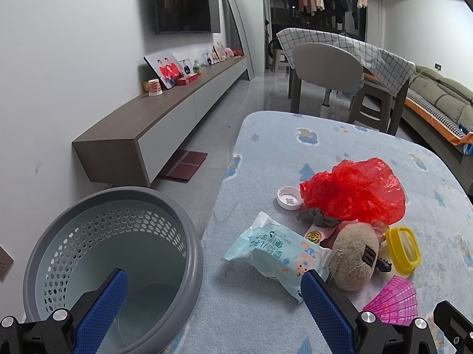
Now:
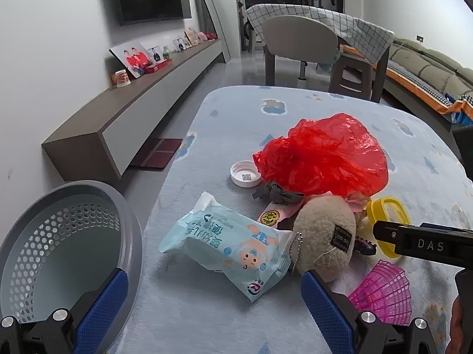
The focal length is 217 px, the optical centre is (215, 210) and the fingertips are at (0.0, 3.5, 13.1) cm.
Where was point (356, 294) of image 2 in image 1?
[375, 301]
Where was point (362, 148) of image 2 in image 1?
[388, 187]
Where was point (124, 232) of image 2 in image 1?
[189, 239]
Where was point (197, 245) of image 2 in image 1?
[260, 256]
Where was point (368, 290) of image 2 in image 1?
[384, 298]
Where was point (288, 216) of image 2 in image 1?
[327, 237]
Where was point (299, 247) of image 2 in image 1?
[338, 261]
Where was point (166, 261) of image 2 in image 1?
[225, 268]
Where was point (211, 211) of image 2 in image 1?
[273, 229]
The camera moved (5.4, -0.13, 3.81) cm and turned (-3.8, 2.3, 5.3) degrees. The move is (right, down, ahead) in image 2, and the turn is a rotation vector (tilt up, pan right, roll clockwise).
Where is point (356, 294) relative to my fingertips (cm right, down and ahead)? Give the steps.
In image 1: (375, 301)
Lens distortion: too large to triangulate
Estimated depth ≈ 14.5 cm
Right of the camera ≈ 12.0 cm
Down from the camera ≈ 7.1 cm
From the fingertips = (right, down, depth) - fingertips = (12.0, 7.1, 14.5) - (0.0, 3.5, 13.1) = (12.0, 3.6, 1.4) cm
Would the fingertips close on that exact spot? no
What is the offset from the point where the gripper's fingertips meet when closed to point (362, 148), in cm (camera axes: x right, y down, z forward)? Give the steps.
In image 1: (388, 187)
Lens distortion: too large to triangulate
Estimated depth ≈ 15.1 cm
Right of the camera ≈ 12.8 cm
Down from the camera ≈ -5.4 cm
From the fingertips = (right, down, depth) - fingertips = (12.8, -5.4, 15.1) - (0.0, 3.5, 13.1) = (12.8, -8.9, 2.0) cm
Would the fingertips close on that exact spot? no
